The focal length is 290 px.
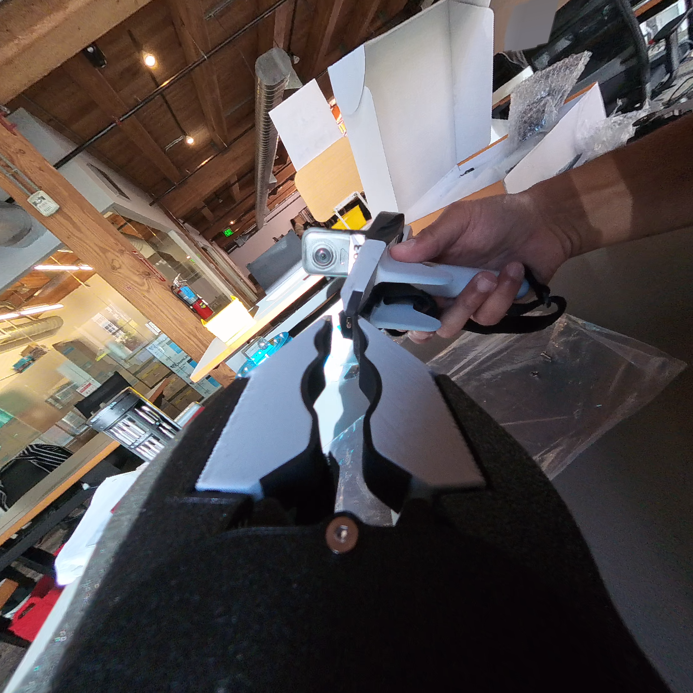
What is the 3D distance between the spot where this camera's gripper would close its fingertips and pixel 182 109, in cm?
601.0

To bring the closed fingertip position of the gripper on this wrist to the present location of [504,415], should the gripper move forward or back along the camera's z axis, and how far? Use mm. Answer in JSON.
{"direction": "forward", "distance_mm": 73}

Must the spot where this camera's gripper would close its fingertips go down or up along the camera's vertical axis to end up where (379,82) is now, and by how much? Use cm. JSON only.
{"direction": "up", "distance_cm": 41.6}

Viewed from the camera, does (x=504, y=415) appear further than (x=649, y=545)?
Yes

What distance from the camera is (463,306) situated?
20.9 cm

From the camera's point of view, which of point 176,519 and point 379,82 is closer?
point 176,519

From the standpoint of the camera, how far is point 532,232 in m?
0.209

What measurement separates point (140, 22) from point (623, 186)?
15.259 feet

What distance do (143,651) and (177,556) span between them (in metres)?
0.013

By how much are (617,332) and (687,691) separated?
0.193 meters

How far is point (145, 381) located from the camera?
12.928 feet

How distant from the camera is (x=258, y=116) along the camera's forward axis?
180.02 inches

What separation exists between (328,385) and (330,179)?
119.9cm

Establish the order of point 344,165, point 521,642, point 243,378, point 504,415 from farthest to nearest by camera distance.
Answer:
1. point 344,165
2. point 504,415
3. point 243,378
4. point 521,642

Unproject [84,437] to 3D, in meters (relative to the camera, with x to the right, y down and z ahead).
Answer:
(-3.496, 1.215, 3.877)

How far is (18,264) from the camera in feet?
10.053

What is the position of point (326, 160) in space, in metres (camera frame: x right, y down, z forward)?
(-0.087, -0.817, 1.280)

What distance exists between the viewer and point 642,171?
0.605 feet

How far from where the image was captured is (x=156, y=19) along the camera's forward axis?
294.8 centimetres

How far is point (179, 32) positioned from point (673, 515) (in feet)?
16.381

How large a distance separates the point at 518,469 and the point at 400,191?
65.8 cm

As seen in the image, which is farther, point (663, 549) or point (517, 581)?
point (663, 549)

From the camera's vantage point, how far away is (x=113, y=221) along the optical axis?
3.779m

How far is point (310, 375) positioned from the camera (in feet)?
0.316

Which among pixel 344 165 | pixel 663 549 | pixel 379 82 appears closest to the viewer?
pixel 663 549

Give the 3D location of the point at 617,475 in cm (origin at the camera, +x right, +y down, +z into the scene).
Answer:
(14.6, 7.0, 15.7)

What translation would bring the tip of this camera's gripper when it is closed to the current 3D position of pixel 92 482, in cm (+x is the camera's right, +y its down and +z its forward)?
(-118.1, 64.9, 120.2)
